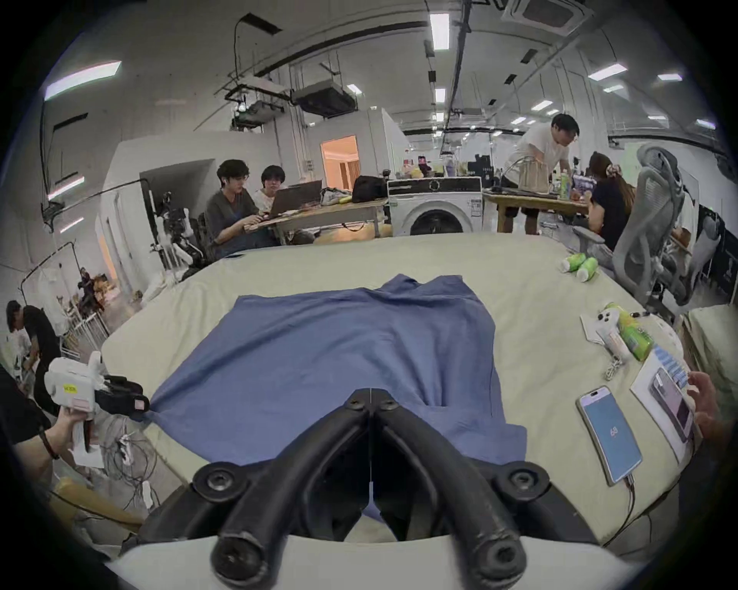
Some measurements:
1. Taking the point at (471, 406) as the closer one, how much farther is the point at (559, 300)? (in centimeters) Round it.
16 cm.
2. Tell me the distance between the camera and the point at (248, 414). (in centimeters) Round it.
27 cm.
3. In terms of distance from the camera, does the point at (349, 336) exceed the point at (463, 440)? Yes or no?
Yes.
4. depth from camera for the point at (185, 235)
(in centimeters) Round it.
243 cm.
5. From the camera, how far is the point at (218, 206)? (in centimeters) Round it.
134 cm.
